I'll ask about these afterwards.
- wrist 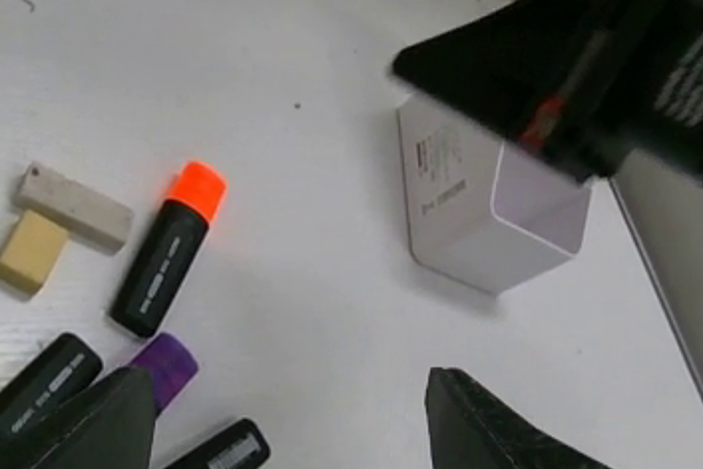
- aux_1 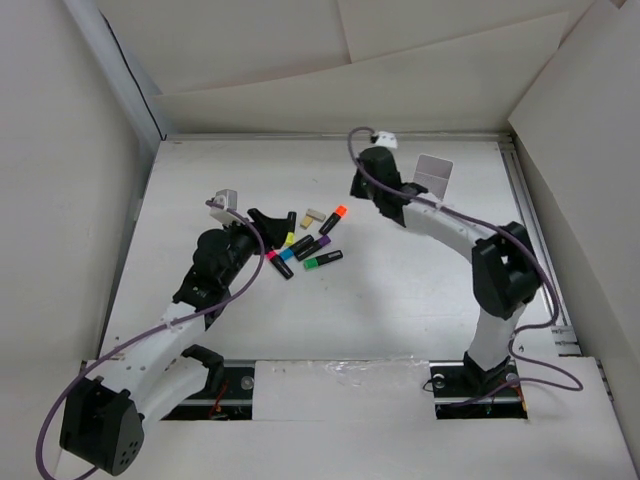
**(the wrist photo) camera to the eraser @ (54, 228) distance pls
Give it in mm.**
357

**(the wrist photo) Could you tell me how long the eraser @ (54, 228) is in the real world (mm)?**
36

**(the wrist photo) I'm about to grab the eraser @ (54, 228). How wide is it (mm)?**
23

